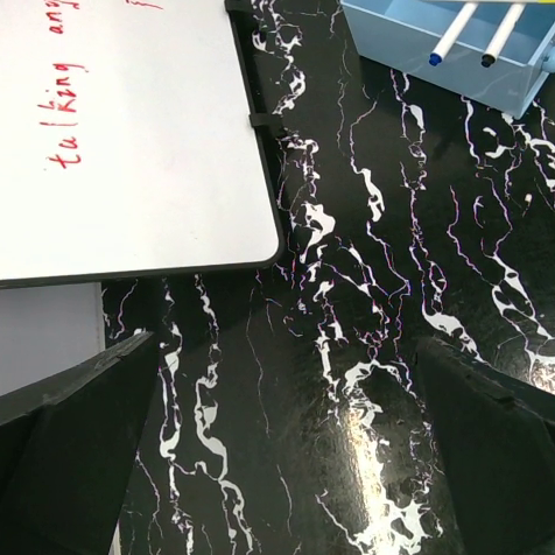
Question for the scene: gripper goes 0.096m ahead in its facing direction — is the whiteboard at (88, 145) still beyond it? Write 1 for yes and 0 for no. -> 1
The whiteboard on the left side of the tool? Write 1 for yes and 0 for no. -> 1
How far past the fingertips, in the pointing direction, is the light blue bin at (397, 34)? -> 0.32m
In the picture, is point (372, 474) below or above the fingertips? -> below
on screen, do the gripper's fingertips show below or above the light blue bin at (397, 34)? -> below
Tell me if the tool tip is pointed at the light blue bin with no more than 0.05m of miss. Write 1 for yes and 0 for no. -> 0
